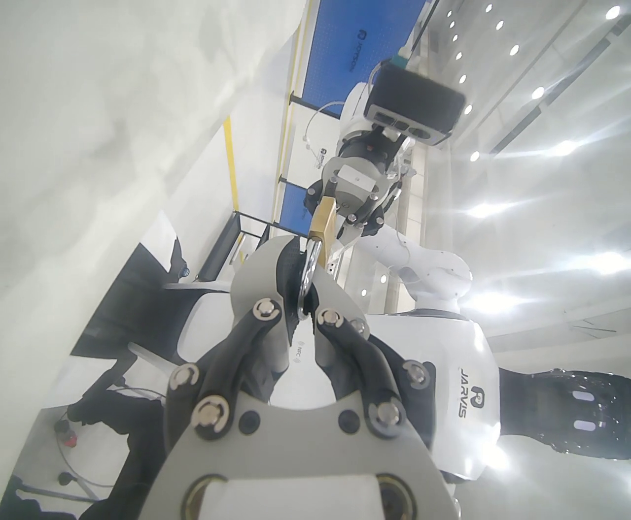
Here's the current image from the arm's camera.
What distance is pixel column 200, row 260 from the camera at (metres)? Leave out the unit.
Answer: 2.001
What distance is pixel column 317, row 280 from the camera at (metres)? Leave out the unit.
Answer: 0.116
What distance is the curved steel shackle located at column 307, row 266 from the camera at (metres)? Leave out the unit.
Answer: 0.115
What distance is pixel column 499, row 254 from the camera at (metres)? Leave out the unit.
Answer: 4.144
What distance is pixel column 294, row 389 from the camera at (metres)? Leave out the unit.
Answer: 0.426
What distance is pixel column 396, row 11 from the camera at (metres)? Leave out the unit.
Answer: 1.958
